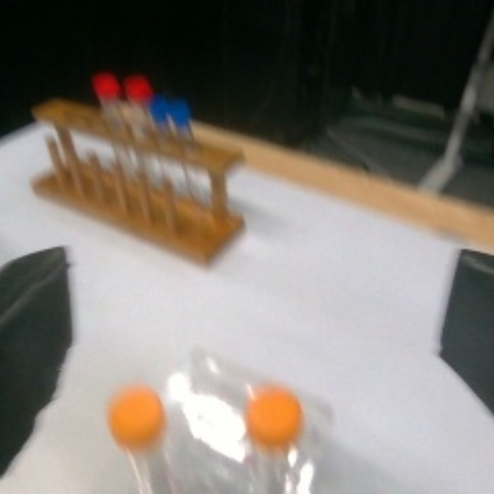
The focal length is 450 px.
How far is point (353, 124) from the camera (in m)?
2.02
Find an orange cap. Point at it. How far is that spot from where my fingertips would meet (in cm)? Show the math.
Where the fingertips would meet: pixel (246, 272), depth ≈ 11.2 cm
Orange cap: pixel (136, 416), depth ≈ 16.4 cm
Forward = object depth - fingertip depth = 16.4 - 11.2 = 5.2 cm
Right of the fingertips ≈ -3.6 cm
Down from the fingertips ≈ 5.6 cm
Straight-line distance = √(forward² + right² + down²) = √(5.2² + (-3.6)² + 5.6²) = 8.4 cm
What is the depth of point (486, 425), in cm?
28.1
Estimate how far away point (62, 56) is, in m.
1.27
